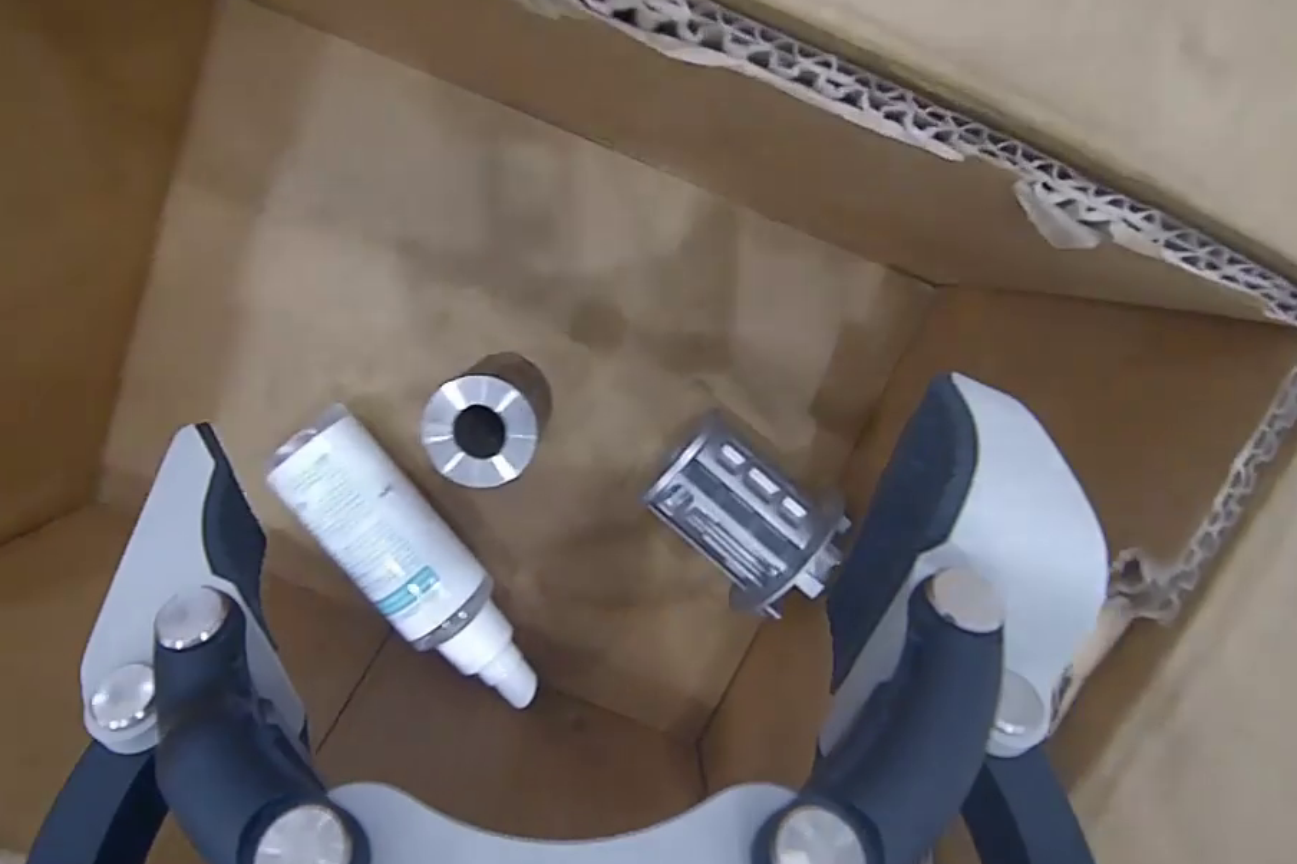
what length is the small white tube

About 0.138 m

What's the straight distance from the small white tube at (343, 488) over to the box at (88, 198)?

About 0.133 m

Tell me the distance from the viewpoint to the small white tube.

About 0.255 m

